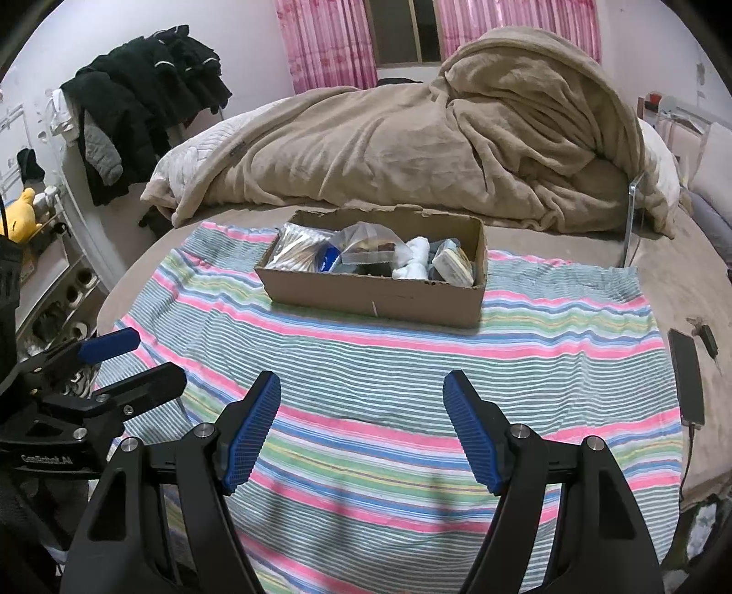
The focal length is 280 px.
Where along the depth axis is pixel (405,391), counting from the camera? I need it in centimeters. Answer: 24.7 centimeters, roughly.
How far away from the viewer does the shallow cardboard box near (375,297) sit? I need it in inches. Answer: It's 11.3 inches away.
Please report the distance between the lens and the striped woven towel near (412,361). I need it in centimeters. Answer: Around 26.5 centimeters.
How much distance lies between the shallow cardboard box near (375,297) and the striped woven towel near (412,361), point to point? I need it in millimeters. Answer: 75 millimeters
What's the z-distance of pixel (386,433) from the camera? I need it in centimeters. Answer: The depth is 23.4 centimeters.
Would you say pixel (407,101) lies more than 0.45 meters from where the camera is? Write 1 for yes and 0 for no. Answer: 1
